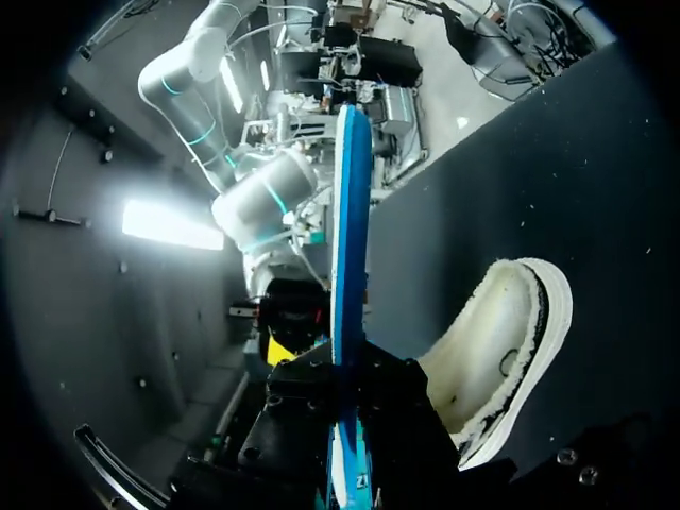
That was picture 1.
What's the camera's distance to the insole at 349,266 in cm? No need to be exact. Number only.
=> 8
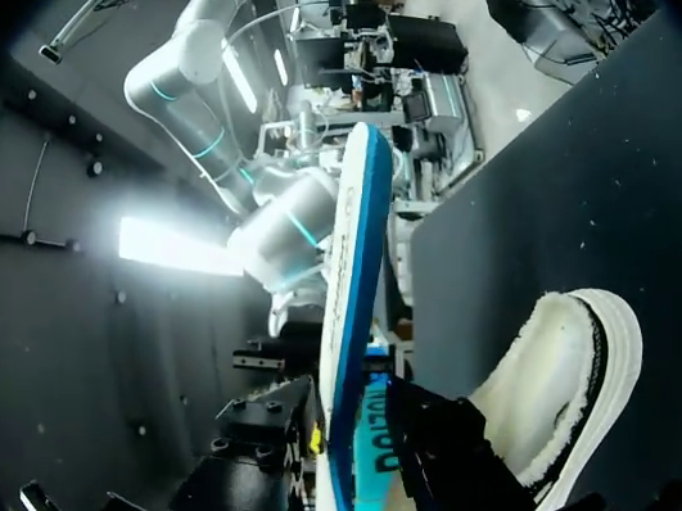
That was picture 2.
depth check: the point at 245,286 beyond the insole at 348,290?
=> Yes
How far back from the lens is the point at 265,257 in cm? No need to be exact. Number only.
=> 35
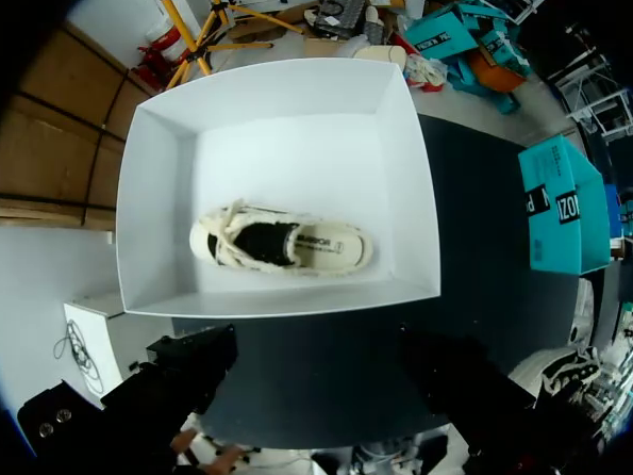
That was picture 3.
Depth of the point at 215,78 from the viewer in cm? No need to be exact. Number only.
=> 22
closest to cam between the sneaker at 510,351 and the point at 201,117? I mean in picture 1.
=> sneaker at 510,351
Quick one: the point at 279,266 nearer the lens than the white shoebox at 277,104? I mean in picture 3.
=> Yes
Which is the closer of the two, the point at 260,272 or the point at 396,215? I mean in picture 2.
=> point at 260,272
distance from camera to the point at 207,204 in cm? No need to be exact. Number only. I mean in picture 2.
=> 348
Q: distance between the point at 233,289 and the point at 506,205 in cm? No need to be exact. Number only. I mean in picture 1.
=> 549
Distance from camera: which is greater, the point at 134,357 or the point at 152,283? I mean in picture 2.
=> point at 152,283
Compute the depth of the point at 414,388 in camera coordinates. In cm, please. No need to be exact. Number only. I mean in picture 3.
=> 33
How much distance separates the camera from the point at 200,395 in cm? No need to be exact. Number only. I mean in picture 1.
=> 290
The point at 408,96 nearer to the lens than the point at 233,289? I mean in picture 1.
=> Yes
